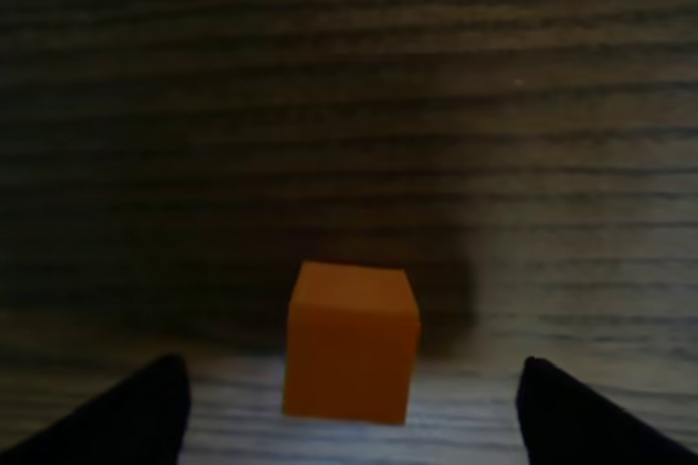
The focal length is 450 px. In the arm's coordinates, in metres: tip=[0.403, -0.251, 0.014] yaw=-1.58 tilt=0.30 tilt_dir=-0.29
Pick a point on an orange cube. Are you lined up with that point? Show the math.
Orange cube: at (351, 341)
Going straight down, the gripper lands at: (349, 383)
Gap right in the image ≈ 0.001 m
Gap up in the image ≈ 0.013 m
Image right, in the arm's axes = (cos(yaw), sin(yaw)) = (cos(-1.58), sin(-1.58)) = (-0.009, -1.000)
Image up, in the arm's axes = (-sin(yaw), cos(yaw)) = (1.000, -0.009)
Move = gap right × image right + gap up × image up = 0.001 × (-0.009, -1.000) + 0.013 × (1.000, -0.009) = (0.013, -0.001) m
Goal = tip + move = (0.403, -0.251) + (0.013, -0.001) = (0.416, -0.252) m
Length of the move = √(0.013² + (-0.001)²) = 0.013 m
Lined up (within 0.02 m)? 0.013 < 0.02, so yes
